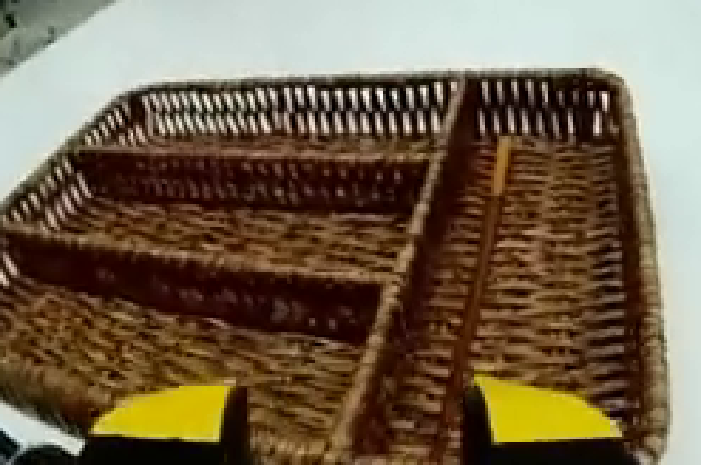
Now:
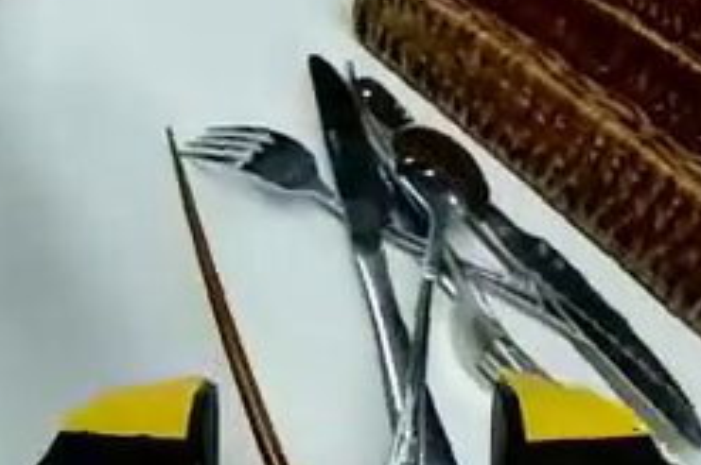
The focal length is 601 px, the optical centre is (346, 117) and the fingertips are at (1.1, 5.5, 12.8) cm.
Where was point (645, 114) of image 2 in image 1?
[220, 321]
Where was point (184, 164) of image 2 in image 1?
out of view
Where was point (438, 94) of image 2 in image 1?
[29, 410]
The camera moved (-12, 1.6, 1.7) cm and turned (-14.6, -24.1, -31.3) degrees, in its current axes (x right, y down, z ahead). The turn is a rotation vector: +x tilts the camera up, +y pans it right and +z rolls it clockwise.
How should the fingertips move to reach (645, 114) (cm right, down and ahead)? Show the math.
Match in image 1: (220, 321)
Lens distortion: too large to triangulate
Depth: about 27.7 cm
Right of the camera: about 15.1 cm
Down from the camera: about -0.1 cm
Offset = (right, down, depth) - fingertips = (15.1, -0.1, 27.7) - (1.1, 5.5, 12.8) = (14.0, -5.6, 14.9) cm
Between the fingers? no
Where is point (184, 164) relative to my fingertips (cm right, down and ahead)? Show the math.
Match in image 1: out of view, so can't triangulate
Depth: about 25.7 cm
Right of the camera: about -7.1 cm
Down from the camera: about 2.1 cm
Offset = (right, down, depth) - fingertips = (-7.1, 2.1, 25.7) - (1.1, 5.5, 12.8) = (-8.2, -3.4, 12.9) cm
Between the fingers? no
